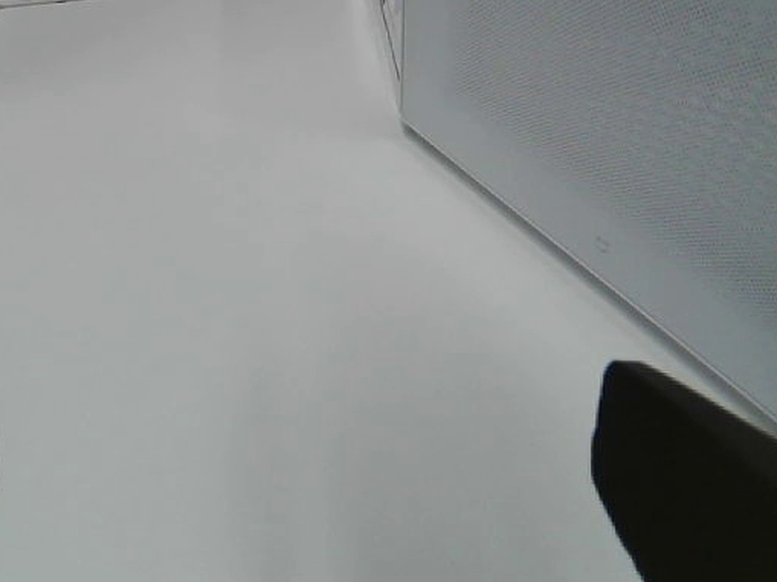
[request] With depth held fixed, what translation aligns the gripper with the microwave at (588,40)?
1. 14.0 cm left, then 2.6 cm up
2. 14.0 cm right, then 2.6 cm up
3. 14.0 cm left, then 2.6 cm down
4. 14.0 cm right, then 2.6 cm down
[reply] 2. 14.0 cm right, then 2.6 cm up
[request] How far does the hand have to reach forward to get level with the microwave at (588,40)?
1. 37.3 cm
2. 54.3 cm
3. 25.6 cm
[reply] 3. 25.6 cm
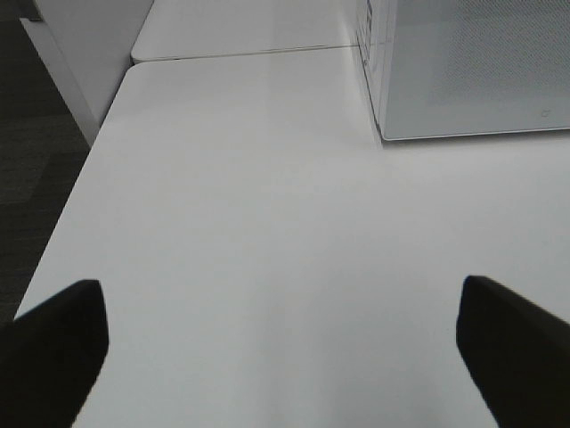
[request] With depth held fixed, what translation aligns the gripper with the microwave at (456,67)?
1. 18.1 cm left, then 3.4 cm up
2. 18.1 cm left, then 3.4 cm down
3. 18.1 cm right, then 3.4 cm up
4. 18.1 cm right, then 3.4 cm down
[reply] 3. 18.1 cm right, then 3.4 cm up
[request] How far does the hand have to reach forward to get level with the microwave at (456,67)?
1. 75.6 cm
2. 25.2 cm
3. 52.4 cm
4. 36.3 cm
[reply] 4. 36.3 cm
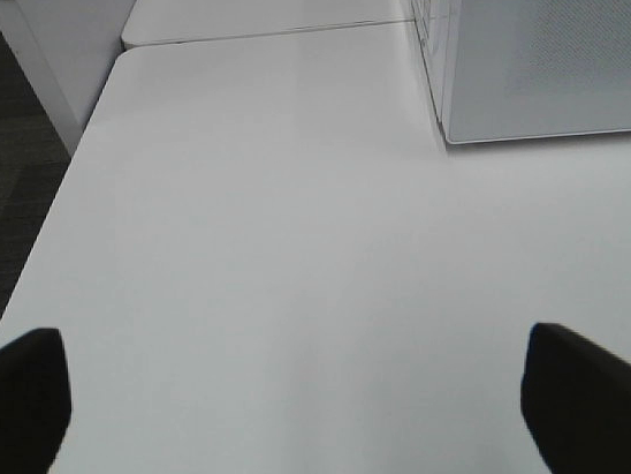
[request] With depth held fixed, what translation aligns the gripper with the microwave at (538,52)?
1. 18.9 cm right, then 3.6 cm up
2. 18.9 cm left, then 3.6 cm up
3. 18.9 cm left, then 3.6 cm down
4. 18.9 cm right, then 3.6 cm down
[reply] 1. 18.9 cm right, then 3.6 cm up
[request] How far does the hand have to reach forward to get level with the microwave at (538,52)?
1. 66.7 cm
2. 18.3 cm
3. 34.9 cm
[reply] 3. 34.9 cm
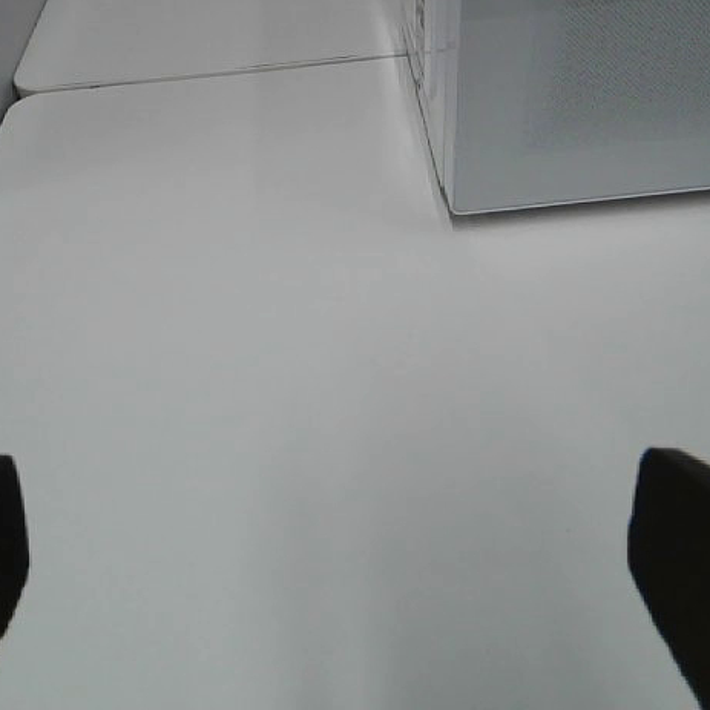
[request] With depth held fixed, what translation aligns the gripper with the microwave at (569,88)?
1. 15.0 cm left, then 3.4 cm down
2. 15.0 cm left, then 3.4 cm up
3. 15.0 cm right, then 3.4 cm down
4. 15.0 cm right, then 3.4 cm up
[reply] 4. 15.0 cm right, then 3.4 cm up
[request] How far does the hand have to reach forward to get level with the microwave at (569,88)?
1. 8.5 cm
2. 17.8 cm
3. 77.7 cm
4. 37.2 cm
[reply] 4. 37.2 cm
